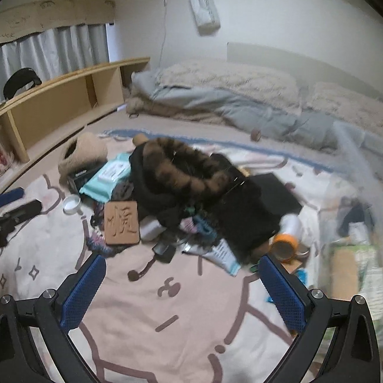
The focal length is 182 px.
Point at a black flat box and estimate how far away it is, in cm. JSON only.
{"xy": [275, 191], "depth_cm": 31.9}
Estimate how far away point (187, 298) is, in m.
0.231
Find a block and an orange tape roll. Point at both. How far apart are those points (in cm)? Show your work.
Block: pixel (121, 222), depth ≈ 30.7 cm
Orange tape roll: pixel (284, 247), depth ≈ 23.0 cm
Gap in the image plane ≈ 25.7 cm
Depth gap = 30.7 - 23.0 = 7.7 cm
Total distance = sqrt(gap in the image plane^2 + depth gap^2) = sqrt(25.7^2 + 7.7^2) = 26.8 cm
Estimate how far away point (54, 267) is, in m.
0.261
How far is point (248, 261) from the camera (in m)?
0.267
